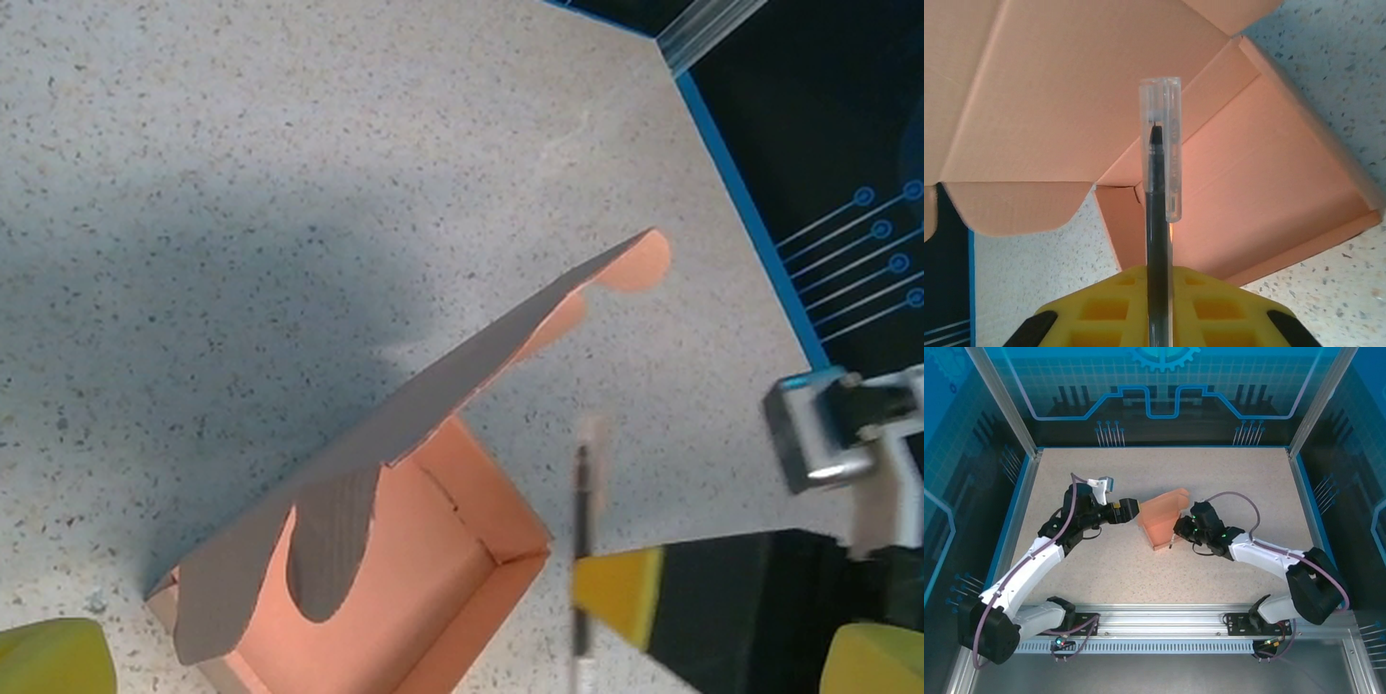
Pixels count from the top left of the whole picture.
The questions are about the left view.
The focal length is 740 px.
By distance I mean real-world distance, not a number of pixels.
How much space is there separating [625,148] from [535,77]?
105 mm

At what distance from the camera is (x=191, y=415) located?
32.1 centimetres

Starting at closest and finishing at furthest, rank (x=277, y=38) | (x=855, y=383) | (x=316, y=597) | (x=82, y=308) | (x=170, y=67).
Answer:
(x=316, y=597) < (x=855, y=383) < (x=82, y=308) < (x=170, y=67) < (x=277, y=38)

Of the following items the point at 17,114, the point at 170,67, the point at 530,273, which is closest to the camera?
the point at 17,114

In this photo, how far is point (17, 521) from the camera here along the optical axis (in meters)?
0.264

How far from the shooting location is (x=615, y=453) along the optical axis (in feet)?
1.581

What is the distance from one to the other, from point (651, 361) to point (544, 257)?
112 millimetres

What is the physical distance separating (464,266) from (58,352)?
24.4 cm

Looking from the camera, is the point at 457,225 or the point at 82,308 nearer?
the point at 82,308

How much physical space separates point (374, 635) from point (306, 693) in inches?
1.60

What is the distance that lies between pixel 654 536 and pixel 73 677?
42.8 cm

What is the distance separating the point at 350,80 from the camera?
1.581ft

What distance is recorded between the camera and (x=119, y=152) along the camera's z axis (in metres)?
0.358

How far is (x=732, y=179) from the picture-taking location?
2.605 ft

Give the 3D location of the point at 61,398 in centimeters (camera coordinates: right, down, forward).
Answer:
(-16.0, 2.1, 29.2)

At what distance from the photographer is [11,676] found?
0.073 m

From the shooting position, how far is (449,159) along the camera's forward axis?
50.8 cm

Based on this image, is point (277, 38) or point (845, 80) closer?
point (277, 38)

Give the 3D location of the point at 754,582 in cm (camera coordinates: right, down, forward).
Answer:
(9.2, 7.4, 23.0)

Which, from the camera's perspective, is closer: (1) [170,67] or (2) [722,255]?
(1) [170,67]

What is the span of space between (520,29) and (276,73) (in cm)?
28.0

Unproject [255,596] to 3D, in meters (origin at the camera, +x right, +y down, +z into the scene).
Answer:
(-0.052, 0.063, 0.183)

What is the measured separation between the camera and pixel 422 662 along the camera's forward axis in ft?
1.084
